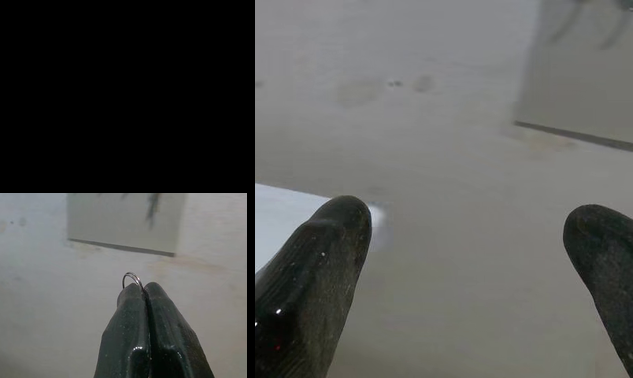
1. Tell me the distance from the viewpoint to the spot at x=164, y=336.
6.1 centimeters.
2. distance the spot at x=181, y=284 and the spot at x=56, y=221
38.0 centimeters.
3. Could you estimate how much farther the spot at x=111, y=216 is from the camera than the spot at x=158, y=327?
37.6 centimeters.
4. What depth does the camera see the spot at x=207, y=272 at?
42.7 centimeters.
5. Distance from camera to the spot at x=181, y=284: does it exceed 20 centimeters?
Yep.
